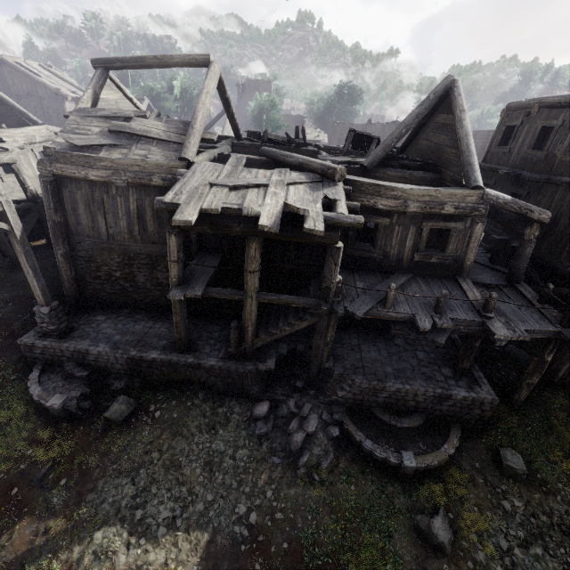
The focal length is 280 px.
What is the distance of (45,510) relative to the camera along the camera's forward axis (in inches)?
292

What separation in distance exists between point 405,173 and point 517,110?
8194 mm

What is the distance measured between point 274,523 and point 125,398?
593 centimetres

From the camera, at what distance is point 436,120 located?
39.5 feet

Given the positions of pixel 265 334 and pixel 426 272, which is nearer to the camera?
pixel 265 334

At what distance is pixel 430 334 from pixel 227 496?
24.0 ft

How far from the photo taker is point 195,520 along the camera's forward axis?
7.44 metres

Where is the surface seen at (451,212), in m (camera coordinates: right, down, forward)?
(5.34, -2.33, 9.16)

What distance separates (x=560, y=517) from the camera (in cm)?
782

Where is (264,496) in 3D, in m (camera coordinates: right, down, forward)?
(-0.58, 5.87, 7.90)

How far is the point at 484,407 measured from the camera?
8.87 metres

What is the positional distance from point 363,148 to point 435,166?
12.8 ft

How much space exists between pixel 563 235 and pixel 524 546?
33.9 feet

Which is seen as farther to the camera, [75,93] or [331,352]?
[75,93]

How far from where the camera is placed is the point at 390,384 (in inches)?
355

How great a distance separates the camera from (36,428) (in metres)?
8.88

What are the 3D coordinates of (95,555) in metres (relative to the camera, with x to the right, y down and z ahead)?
(-4.54, 6.49, 6.84)

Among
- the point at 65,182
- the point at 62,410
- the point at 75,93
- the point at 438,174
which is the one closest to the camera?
the point at 62,410

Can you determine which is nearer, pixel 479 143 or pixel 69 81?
pixel 69 81

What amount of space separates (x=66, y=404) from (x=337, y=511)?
8.72 m

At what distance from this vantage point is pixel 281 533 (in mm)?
7344

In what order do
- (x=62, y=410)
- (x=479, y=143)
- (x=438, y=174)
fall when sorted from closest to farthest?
1. (x=62, y=410)
2. (x=438, y=174)
3. (x=479, y=143)

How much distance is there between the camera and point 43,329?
10023 millimetres
